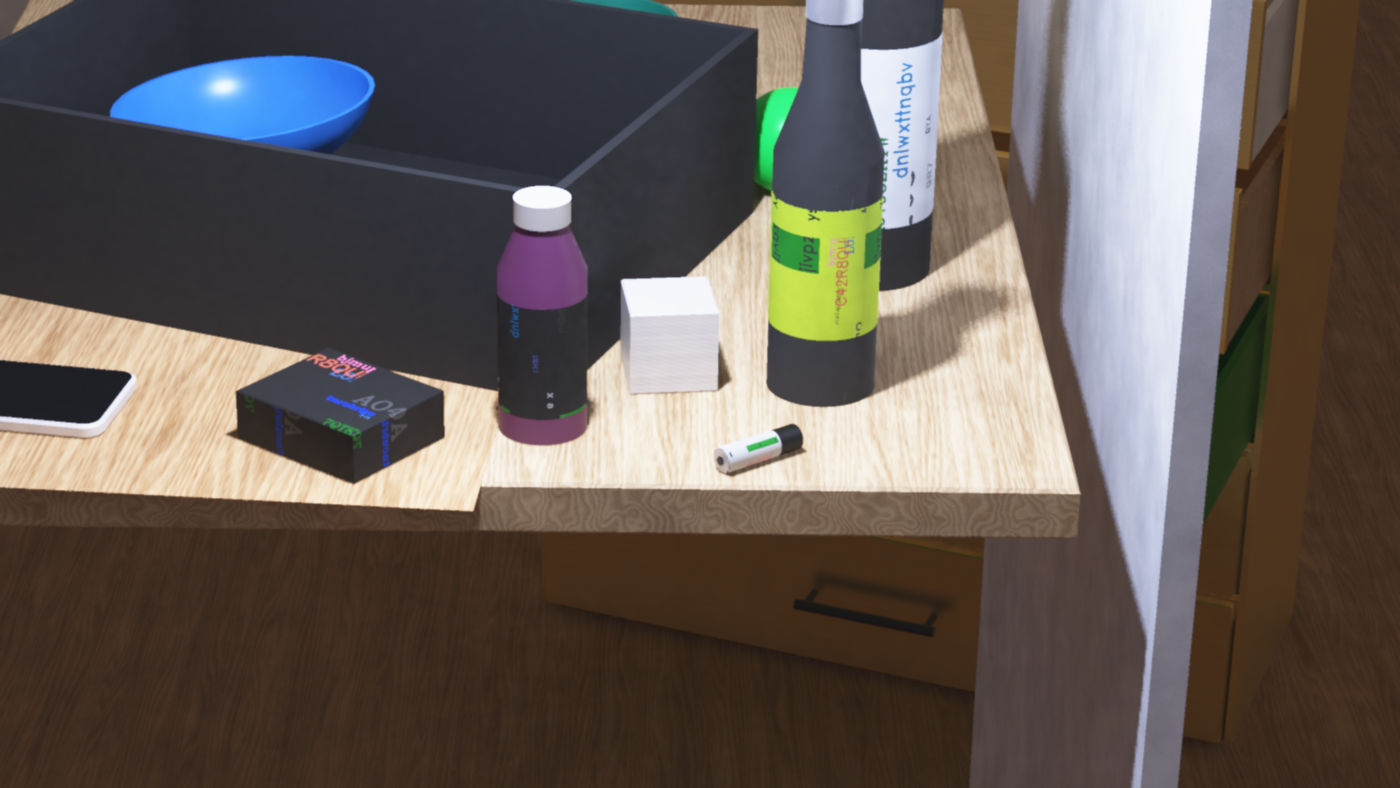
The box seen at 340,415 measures 10 centimetres across.
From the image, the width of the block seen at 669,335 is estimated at 5 centimetres.
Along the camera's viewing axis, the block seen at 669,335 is 179 centimetres out.
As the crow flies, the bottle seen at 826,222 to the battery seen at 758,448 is 13 centimetres.
